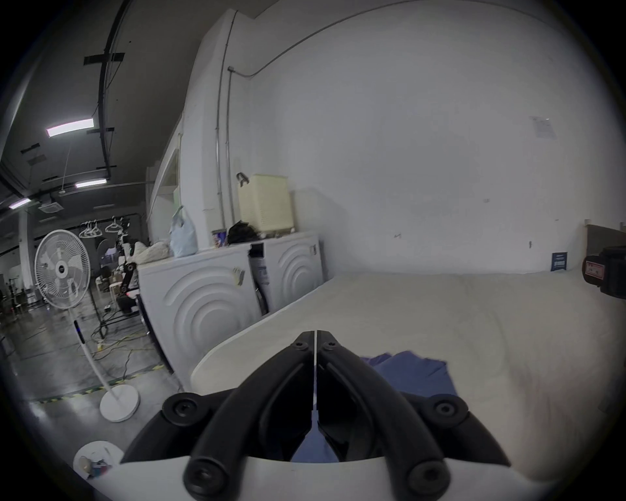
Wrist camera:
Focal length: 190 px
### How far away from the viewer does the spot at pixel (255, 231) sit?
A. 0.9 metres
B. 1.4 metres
B. 1.4 metres

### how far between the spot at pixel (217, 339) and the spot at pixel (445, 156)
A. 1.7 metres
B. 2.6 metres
A. 1.7 metres

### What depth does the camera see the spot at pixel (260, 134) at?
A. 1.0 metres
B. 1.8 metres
B. 1.8 metres

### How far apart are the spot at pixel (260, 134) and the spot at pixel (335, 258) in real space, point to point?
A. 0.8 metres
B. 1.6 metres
B. 1.6 metres

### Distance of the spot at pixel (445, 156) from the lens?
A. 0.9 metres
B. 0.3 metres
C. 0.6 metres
A. 0.9 metres

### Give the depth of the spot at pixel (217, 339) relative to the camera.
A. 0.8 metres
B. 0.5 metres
A. 0.8 metres

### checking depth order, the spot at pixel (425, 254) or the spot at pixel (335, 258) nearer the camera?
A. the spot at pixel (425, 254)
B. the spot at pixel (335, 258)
A. the spot at pixel (425, 254)

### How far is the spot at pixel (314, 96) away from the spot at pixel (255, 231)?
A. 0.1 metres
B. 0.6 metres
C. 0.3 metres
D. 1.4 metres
D. 1.4 metres

